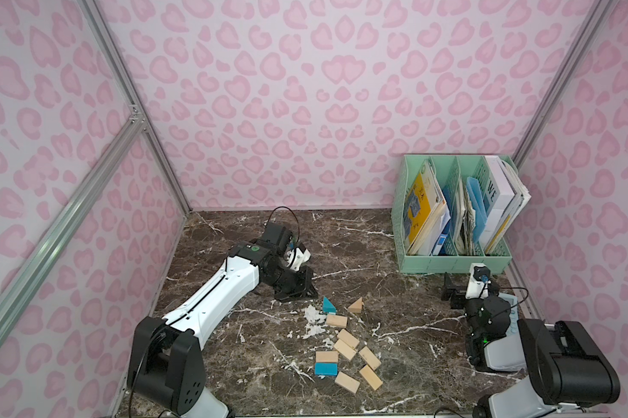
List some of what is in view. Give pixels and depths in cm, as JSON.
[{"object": "wooden block", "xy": [332, 320], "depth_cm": 93.4}, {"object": "teal triangle block", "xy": [329, 307], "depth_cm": 94.9}, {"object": "white book", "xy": [514, 196], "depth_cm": 89.8}, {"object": "wooden block above teal", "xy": [321, 356], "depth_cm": 86.5}, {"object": "green file organizer", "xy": [457, 214], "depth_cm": 93.3}, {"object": "yellow book", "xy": [424, 200], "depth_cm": 98.6}]
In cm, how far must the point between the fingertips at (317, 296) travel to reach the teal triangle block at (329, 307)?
14.4
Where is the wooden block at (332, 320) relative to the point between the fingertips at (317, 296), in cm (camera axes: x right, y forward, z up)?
4.2, 11.3, -9.3
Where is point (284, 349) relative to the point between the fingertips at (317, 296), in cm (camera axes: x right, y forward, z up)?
-9.2, 6.7, -16.1
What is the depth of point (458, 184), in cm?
96.2
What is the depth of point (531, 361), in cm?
50.2
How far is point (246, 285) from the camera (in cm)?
57.8
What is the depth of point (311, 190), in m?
1.214
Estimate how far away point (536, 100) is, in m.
0.951
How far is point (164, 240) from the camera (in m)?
1.145
